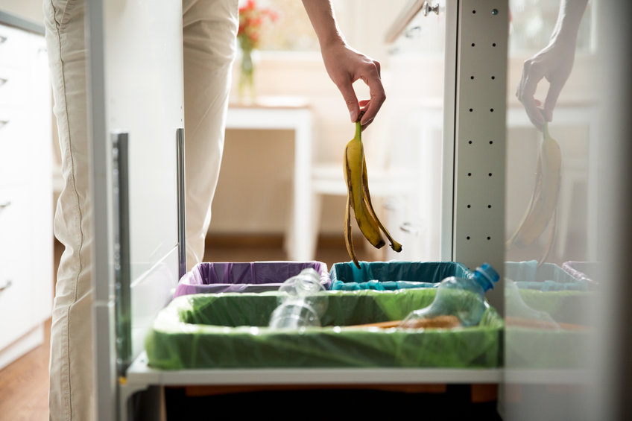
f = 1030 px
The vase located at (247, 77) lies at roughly 3.7 meters from the camera.
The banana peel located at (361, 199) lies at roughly 1.5 meters from the camera.
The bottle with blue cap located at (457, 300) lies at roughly 1.3 meters from the camera.
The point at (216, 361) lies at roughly 1.2 meters from the camera.
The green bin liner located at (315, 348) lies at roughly 1.2 meters from the camera.
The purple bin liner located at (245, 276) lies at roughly 1.6 meters from the camera.
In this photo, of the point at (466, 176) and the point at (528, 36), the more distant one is the point at (466, 176).
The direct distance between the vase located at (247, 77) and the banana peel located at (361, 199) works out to 2.3 meters.
